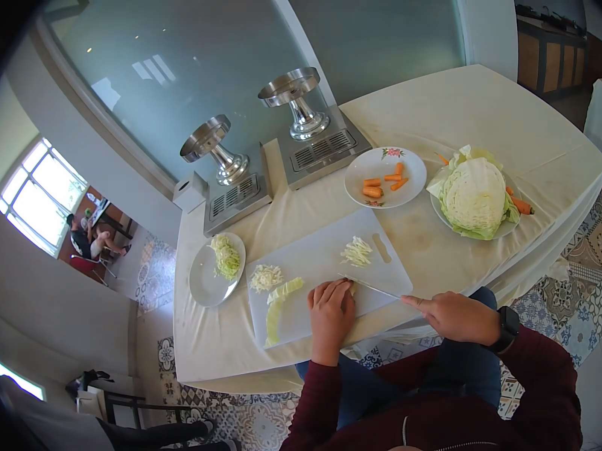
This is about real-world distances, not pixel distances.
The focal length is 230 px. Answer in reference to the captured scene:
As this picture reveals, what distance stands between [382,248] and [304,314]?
21.2cm

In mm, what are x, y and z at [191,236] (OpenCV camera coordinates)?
(-432, 39, 835)

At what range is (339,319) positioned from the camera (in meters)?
0.383

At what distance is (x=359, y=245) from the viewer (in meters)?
0.470

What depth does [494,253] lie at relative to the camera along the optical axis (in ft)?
1.119

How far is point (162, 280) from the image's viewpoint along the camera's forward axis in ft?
6.772

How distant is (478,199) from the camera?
0.327m

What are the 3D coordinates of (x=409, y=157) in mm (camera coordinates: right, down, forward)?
(273, -176, 527)

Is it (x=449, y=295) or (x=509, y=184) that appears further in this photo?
(x=509, y=184)

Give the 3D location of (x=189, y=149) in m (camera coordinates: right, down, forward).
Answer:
(-0.414, -0.279, 0.747)

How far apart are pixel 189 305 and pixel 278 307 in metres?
0.350

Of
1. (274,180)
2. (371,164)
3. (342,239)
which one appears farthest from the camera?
(274,180)

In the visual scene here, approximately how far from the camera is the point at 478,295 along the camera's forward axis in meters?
0.476

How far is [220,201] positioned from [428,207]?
0.630 m

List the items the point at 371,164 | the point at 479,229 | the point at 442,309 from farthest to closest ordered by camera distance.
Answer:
the point at 371,164 > the point at 479,229 > the point at 442,309

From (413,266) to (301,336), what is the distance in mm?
272

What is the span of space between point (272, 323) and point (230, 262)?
20.9 centimetres

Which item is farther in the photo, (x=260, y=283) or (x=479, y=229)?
(x=260, y=283)

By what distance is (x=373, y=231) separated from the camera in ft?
1.598

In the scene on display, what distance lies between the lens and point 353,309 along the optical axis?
39.8cm

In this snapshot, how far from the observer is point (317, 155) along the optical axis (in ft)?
2.190

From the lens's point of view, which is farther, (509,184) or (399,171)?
(399,171)

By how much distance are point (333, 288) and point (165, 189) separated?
38.05 inches
